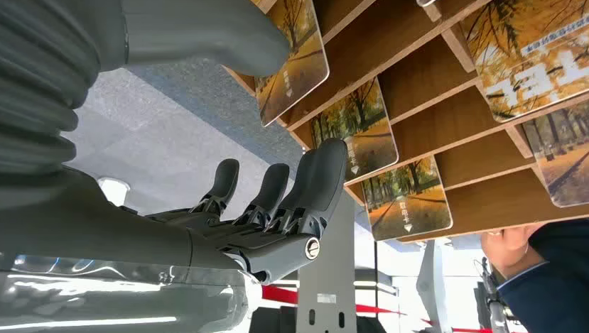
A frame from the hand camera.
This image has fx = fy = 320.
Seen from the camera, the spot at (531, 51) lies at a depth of 11.6 cm.
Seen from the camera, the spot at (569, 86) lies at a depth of 10.8 cm.
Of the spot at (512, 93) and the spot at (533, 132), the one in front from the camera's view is the spot at (512, 93).
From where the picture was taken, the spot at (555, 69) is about 11.1 cm away.
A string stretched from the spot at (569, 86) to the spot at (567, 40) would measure 1.6 cm.
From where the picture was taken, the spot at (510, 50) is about 12.2 cm away.
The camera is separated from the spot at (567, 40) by 10.9 cm.
